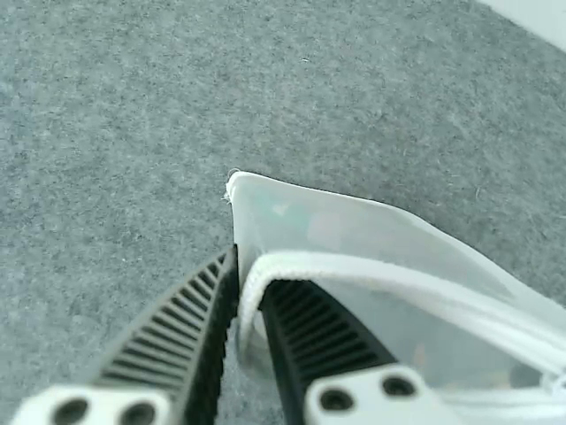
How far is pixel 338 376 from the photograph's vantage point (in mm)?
82

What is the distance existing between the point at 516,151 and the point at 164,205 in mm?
308

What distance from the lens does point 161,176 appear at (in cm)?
31.2

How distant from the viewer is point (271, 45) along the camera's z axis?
0.344 metres

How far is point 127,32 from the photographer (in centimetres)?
32.9

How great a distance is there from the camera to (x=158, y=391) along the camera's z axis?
7.3cm

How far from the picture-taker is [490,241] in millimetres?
342

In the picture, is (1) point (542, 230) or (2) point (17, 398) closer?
(2) point (17, 398)

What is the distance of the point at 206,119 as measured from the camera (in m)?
0.329

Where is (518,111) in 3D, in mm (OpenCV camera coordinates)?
(215, -95, 363)

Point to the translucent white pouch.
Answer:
(380, 243)

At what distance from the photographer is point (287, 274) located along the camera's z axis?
10.9 cm

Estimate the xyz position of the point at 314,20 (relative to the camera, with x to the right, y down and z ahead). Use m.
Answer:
(0.029, -0.171, 0.353)

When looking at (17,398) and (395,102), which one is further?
(395,102)

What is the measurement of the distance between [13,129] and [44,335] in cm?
15.0

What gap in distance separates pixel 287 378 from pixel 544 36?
43.8 cm

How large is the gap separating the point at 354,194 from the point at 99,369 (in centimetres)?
27.5
